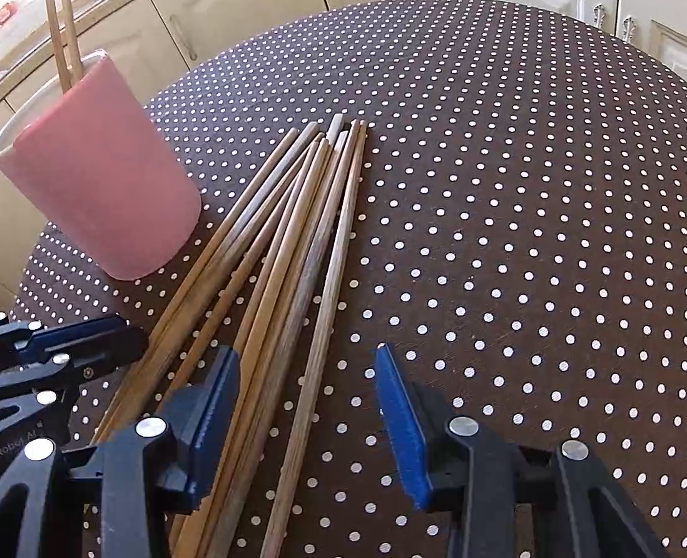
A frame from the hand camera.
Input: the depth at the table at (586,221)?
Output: Somewhere near 15.0 cm.
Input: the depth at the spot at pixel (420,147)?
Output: Somewhere near 19.4 cm.
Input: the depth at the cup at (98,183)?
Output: Somewhere near 14.8 cm.
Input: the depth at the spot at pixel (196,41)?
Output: Somewhere near 76.3 cm.
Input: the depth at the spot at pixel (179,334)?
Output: Somewhere near 16.5 cm.
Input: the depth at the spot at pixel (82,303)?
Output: Somewhere near 19.6 cm.
